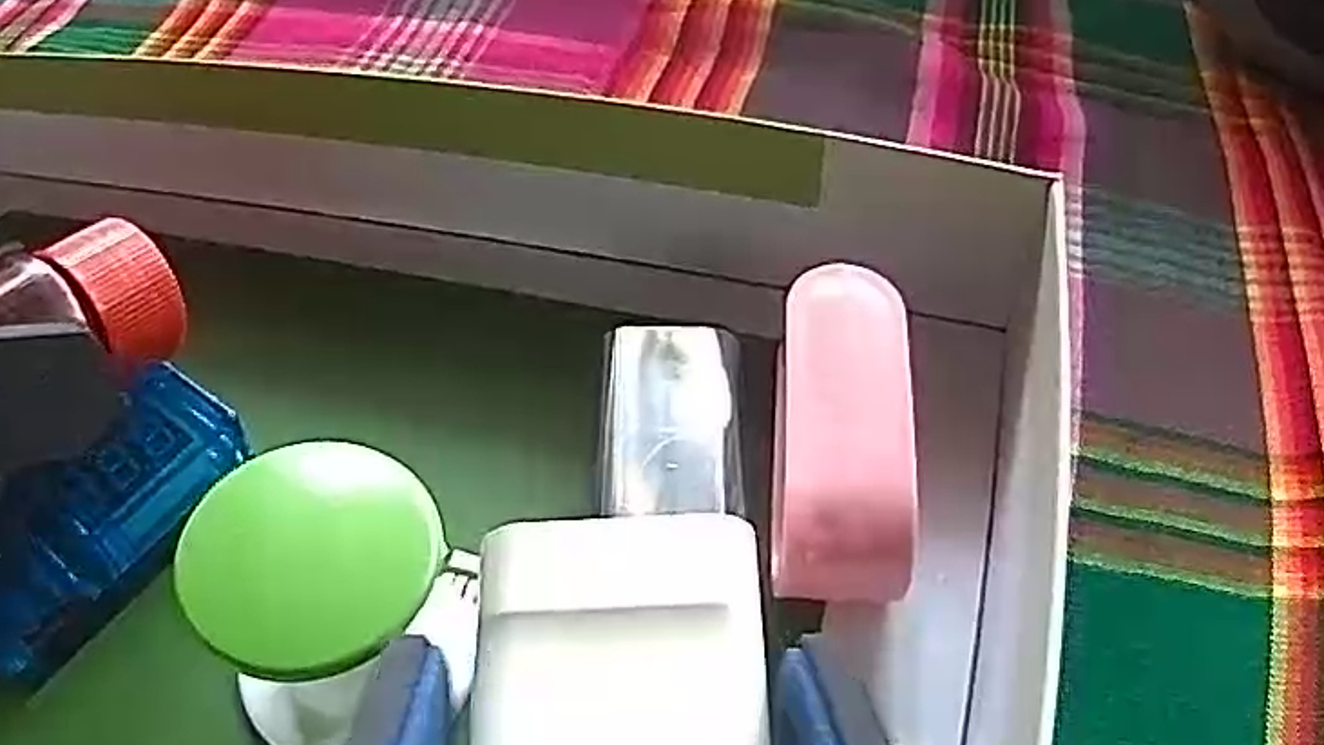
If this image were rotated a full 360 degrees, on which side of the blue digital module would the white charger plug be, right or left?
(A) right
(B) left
(A)
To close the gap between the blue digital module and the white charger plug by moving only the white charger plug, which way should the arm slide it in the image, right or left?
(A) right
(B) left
(B)
